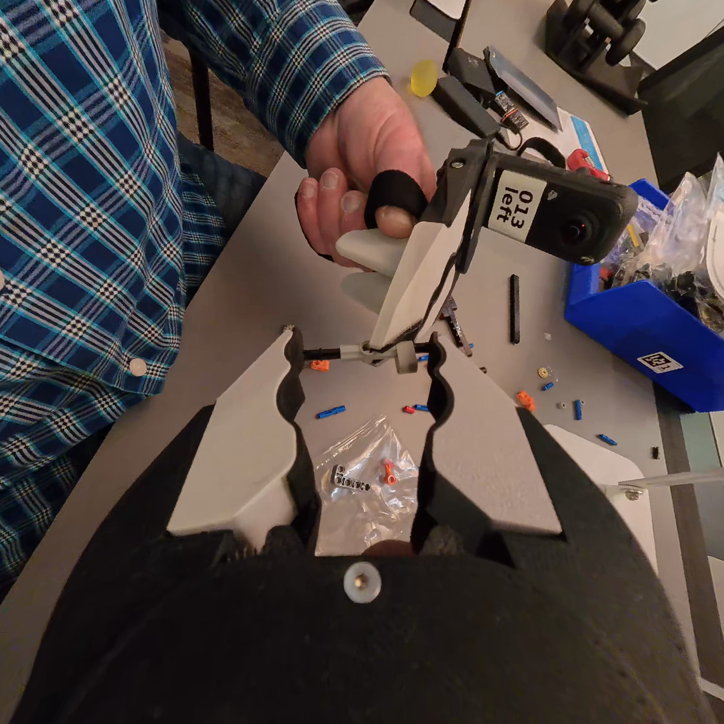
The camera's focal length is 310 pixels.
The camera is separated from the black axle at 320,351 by 14 cm.
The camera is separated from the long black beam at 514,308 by 39 cm.
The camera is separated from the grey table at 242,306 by 28 cm.
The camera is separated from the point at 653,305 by 35 cm.
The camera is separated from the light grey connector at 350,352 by 14 cm.
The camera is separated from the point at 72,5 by 11 cm.
